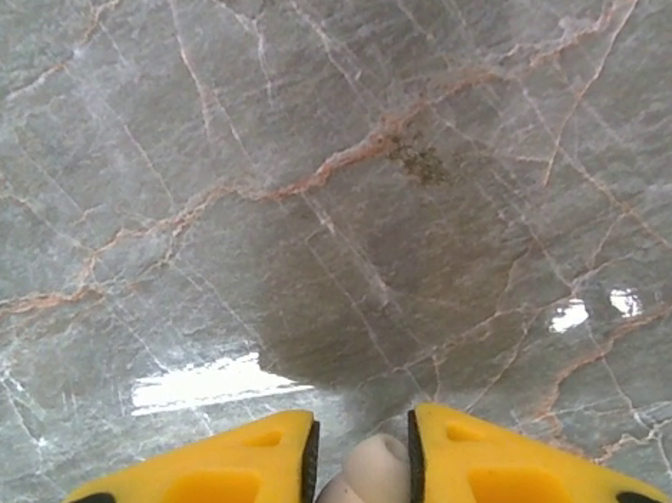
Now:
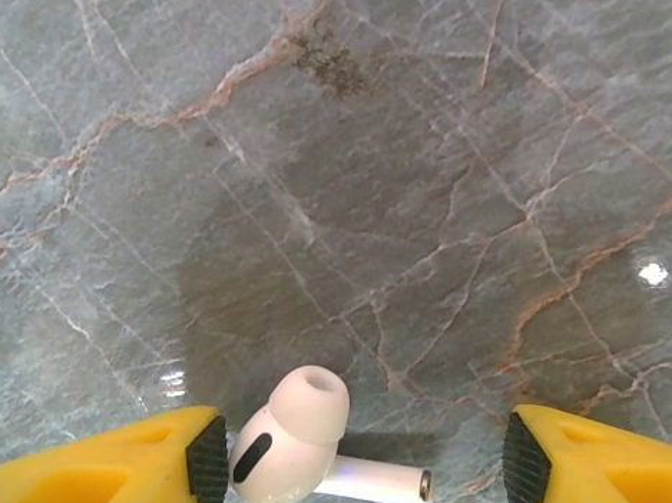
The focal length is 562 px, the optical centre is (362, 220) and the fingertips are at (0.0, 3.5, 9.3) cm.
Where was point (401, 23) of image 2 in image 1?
[482, 130]
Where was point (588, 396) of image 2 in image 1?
[611, 442]
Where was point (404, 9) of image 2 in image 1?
[485, 119]
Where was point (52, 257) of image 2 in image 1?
[147, 304]
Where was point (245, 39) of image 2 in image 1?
[346, 132]
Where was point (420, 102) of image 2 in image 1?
[491, 194]
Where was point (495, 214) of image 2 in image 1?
[545, 288]
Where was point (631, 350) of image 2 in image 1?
[650, 405]
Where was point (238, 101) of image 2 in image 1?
[334, 183]
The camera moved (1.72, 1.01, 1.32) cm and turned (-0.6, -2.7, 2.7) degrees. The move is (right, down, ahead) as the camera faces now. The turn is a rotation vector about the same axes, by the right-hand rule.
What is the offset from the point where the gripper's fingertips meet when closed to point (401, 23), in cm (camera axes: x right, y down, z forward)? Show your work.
Match in image 1: (482, 130)
Lens distortion: small
With the camera's turn undone = (482, 130) rotated by (0.6, 2.7, -2.7) degrees = (506, 117)
Parallax in x = 506 - 401 = 105 px
Pixels from centre = 506 - 362 = 144 px
Depth = (focal length * move right - pixels from centre * move ahead) / parallax = (562 * 1.72 - 144 * 1.32) / 105 = (966.64 - 190.08) / 105 = 776.56 / 105 = 7.4 cm
Right of the camera = (x - centre x) * depth / focal length = (401 - 362) * 7.4 / 562 = 0.5 cm
Down from the camera = (y - centre y) * depth / focal length = (23 - 220) * 7.4 / 562 = -2.6 cm
From the fingertips = (right, down, depth) - fingertips = (0.5, -2.6, 7.4) - (0.0, 3.5, 9.3) = (0.5, -6.1, -1.9) cm
Between the fingers? no
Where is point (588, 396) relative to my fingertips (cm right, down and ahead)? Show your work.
Match in image 1: (611, 442)
Lens distortion: small
With the camera's turn undone = (611, 442) rotated by (0.6, 2.7, -2.7) degrees = (653, 427)
Parallax in x = 653 - 588 = 65 px
Pixels from centre = 653 - 362 = 291 px
Depth = (focal length * move right - pixels from centre * move ahead) / parallax = (562 * 1.72 - 291 * 1.32) / 65 = (966.64 - 384.12) / 65 = 582.52 / 65 = 9.0 cm
Right of the camera = (x - centre x) * depth / focal length = (588 - 362) * 9.0 / 562 = 3.6 cm
Down from the camera = (y - centre y) * depth / focal length = (396 - 220) * 9.0 / 562 = 2.8 cm
From the fingertips = (right, down, depth) - fingertips = (3.6, 2.8, 9.0) - (0.0, 3.5, 9.3) = (3.6, -0.7, -0.3) cm
Between the fingers? maybe
